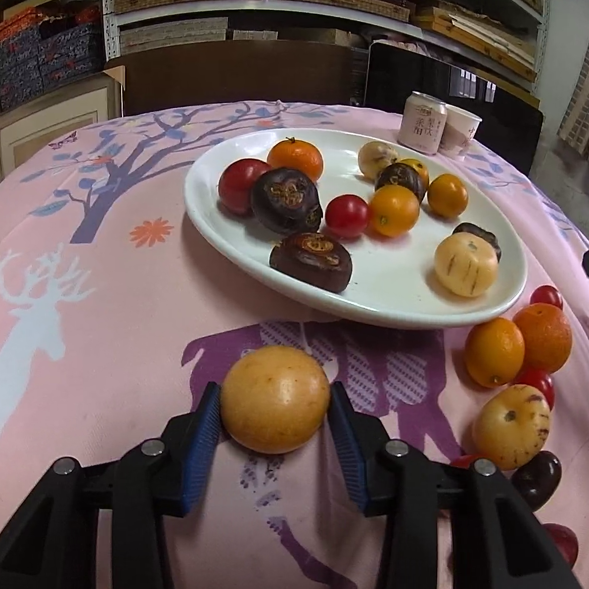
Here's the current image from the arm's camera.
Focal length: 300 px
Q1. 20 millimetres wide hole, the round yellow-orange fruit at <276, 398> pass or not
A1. no

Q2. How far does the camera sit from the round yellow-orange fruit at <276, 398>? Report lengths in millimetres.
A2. Depth: 102 millimetres.

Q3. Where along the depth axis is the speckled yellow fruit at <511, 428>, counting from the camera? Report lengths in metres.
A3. 0.093 metres, roughly.

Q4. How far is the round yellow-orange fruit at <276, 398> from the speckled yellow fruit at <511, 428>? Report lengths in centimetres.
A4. About 10.2 centimetres apart.

